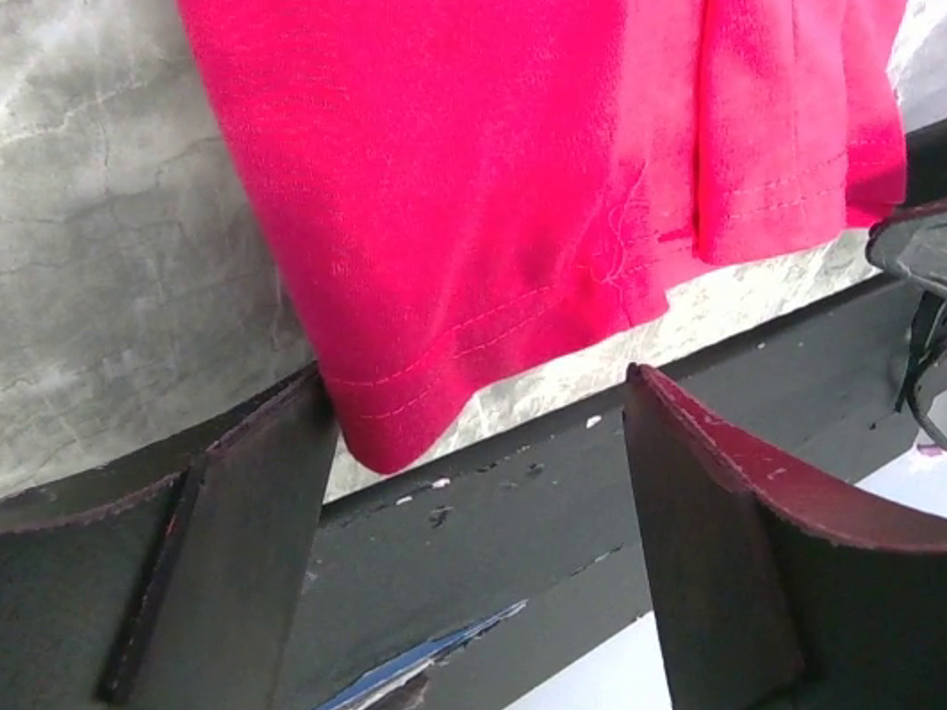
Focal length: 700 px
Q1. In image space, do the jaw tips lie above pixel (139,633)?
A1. yes

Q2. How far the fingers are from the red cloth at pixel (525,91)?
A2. 5.9 cm

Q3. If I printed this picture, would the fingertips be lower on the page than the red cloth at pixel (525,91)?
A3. yes

